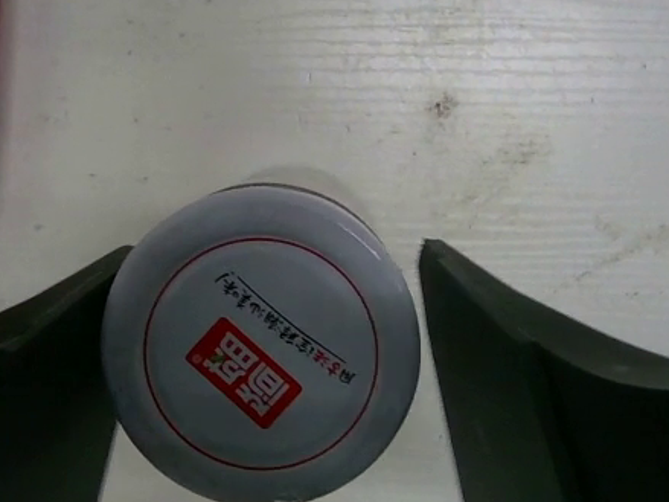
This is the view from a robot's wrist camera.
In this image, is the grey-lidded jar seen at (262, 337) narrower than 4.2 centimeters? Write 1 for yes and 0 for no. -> 0
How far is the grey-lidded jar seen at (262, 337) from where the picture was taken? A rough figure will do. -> 11 centimeters
